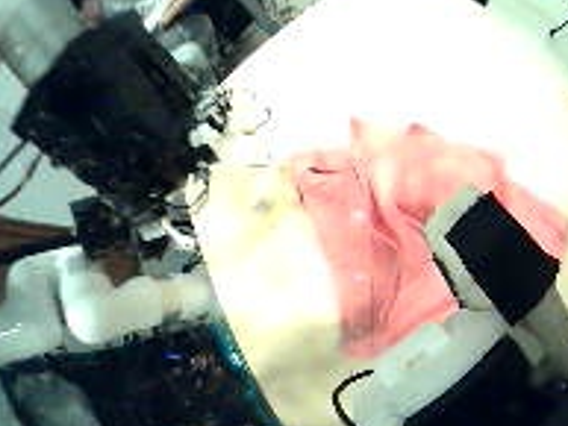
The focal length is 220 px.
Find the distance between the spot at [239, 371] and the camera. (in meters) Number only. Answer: 0.469
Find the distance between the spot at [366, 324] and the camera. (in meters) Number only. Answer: 0.278
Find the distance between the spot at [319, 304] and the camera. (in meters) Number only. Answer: 0.340
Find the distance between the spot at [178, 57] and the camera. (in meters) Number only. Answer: 0.917
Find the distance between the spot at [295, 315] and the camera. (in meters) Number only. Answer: 0.359
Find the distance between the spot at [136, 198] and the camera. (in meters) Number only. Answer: 0.173
